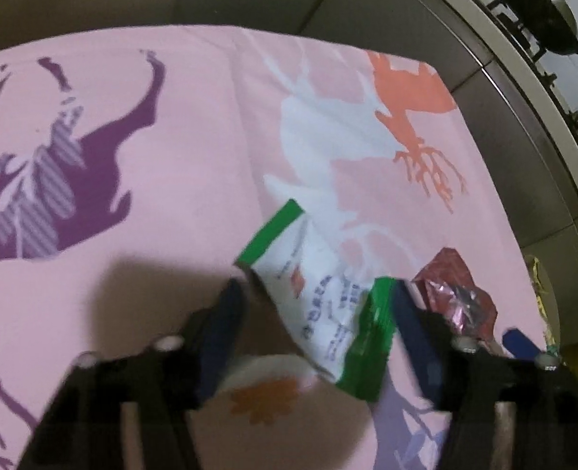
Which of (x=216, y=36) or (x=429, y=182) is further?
(x=429, y=182)

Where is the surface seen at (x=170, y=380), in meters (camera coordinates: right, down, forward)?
(-0.031, 0.038, 0.066)

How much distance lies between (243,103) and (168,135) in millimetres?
50

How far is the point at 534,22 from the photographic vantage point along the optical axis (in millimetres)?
347

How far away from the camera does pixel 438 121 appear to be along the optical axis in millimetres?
258

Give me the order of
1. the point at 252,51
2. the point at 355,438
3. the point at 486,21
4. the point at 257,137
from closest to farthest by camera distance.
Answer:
1. the point at 355,438
2. the point at 257,137
3. the point at 252,51
4. the point at 486,21

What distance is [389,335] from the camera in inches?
4.98

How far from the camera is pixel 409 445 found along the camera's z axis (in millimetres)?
133

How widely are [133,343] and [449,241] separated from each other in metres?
0.21

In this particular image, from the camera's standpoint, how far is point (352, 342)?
4.81 inches

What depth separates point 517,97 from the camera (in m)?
0.38

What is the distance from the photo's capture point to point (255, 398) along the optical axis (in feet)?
0.37

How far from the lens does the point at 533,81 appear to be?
1.087 feet

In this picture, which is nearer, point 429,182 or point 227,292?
point 227,292

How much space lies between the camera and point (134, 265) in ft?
0.35

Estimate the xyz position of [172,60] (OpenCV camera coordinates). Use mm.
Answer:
(-73, -103, 146)

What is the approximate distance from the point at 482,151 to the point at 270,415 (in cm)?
58.5

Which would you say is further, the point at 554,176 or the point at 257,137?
the point at 554,176

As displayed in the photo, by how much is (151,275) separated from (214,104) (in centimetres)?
9.7

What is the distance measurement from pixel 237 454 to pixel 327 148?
0.560 feet

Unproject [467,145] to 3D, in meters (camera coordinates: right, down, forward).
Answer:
(0.193, -0.096, 0.269)

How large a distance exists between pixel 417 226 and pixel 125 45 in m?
0.23

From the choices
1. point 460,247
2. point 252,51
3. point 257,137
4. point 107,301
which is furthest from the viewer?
point 460,247
